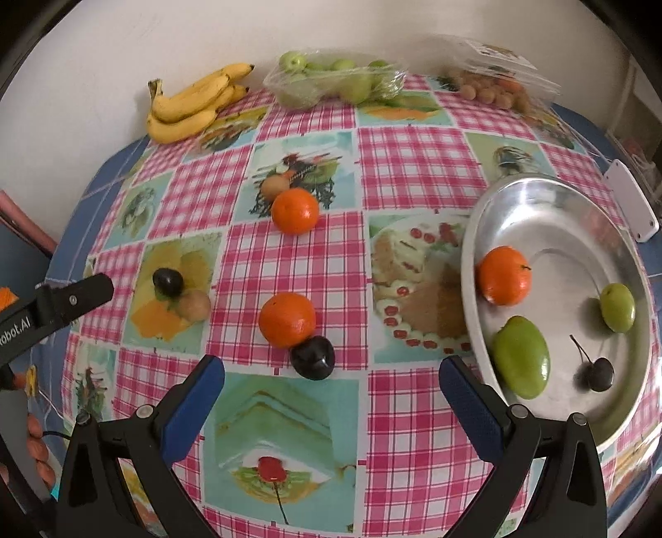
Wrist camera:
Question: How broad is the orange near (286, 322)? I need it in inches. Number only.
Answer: 1.4

